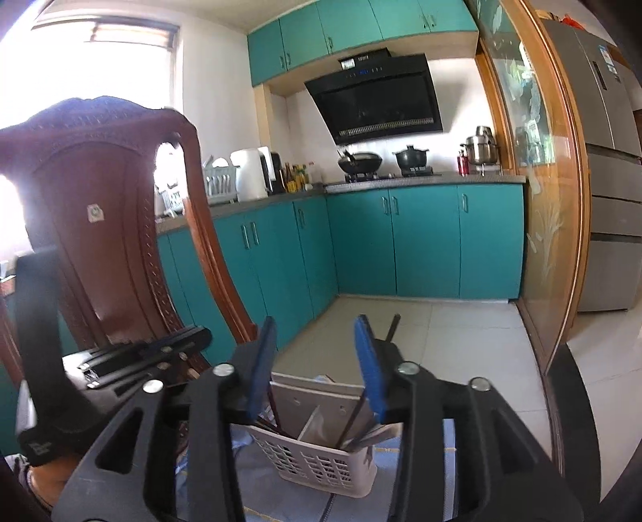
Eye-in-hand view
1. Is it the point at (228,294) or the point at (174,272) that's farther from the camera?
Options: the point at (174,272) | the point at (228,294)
the point at (174,272)
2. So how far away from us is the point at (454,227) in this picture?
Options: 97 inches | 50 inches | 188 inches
50 inches
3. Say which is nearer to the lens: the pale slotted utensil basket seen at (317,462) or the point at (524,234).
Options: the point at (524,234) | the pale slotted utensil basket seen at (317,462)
the pale slotted utensil basket seen at (317,462)
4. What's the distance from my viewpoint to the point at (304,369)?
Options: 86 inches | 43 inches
43 inches
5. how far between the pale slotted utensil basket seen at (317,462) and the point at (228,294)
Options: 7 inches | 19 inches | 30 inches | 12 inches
12 inches
